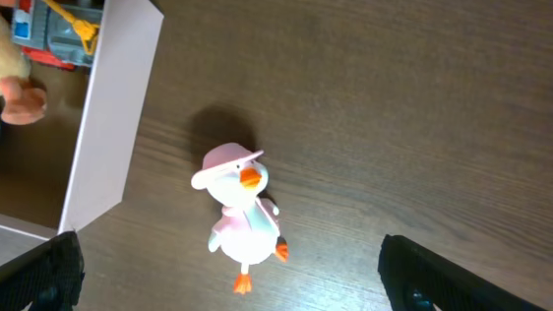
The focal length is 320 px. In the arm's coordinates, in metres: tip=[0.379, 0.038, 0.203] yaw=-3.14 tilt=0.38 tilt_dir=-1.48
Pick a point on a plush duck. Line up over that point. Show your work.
Plush duck: at (232, 176)
Where the gripper would land: (243, 166)
Error right in the picture ≈ -0.009 m
Error up in the picture ≈ -0.008 m
Picture right, in the arm's axes = (cos(yaw), sin(yaw)) = (cos(-3.14), sin(-3.14)) = (-1.000, -0.002)
Picture up, in the arm's axes = (-sin(yaw), cos(yaw)) = (0.002, -1.000)
Move = error right · picture right + error up · picture up = -0.009 · (-1.000, -0.002) + (-0.008) · (0.002, -1.000) = (0.009, 0.008) m
Goal = tip + move = (0.379, 0.038) + (0.009, 0.008) = (0.388, 0.046) m
Length of the move = √(0.009² + 0.008²) = 0.012 m
Lined up to begin with (within 0.02 m)? 0.012 < 0.02, so yes
